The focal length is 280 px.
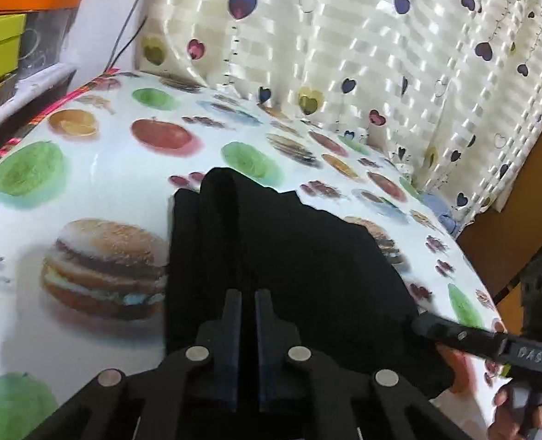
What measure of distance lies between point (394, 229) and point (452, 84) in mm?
598

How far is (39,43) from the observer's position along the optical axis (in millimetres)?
323

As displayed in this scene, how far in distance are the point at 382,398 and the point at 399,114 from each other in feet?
2.653

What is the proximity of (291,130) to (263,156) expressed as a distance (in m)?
0.196

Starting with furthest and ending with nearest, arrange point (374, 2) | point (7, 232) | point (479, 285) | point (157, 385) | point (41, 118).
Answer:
point (374, 2), point (479, 285), point (41, 118), point (7, 232), point (157, 385)

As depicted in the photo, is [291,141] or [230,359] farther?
[291,141]

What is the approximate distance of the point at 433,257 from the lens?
1.324 ft

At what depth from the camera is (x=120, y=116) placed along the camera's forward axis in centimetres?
32.5

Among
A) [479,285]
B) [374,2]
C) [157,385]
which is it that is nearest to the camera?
[157,385]

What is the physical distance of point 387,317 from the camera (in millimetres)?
216

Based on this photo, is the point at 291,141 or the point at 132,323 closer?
the point at 132,323

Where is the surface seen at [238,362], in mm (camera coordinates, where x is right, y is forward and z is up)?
(-9, 76, -42)

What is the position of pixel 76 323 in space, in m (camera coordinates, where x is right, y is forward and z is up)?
(-0.113, 0.130, -0.061)

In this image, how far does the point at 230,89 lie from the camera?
588 mm

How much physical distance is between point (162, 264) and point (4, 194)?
6.15 inches

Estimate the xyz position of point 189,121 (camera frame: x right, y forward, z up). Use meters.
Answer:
(-0.120, 0.395, 0.149)

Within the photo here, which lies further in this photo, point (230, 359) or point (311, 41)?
point (311, 41)

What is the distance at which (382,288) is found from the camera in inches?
9.49

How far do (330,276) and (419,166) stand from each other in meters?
0.828

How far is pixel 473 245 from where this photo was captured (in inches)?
37.40

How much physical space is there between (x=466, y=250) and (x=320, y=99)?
867 mm

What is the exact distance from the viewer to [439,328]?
6.68 inches

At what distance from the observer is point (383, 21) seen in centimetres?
50.5
